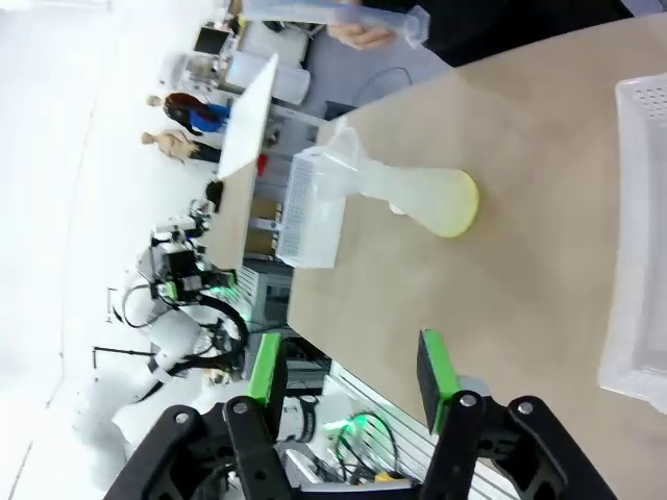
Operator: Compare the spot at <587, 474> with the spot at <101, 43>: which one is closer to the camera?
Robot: The spot at <587, 474>.
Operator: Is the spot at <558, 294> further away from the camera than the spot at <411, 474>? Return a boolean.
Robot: False
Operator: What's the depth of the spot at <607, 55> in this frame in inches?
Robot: 12.9in.
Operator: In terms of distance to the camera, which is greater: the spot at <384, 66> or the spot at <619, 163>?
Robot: The spot at <384, 66>.
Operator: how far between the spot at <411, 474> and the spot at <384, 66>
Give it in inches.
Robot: 100.4in.
